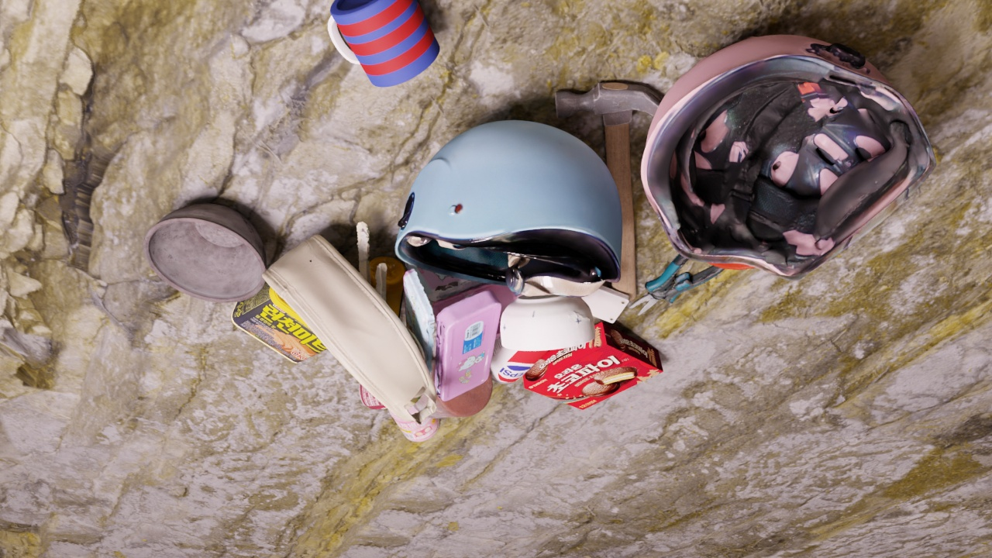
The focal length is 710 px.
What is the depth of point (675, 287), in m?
0.91
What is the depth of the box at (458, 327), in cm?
86.4
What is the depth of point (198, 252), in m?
0.85
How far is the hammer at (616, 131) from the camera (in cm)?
83.2
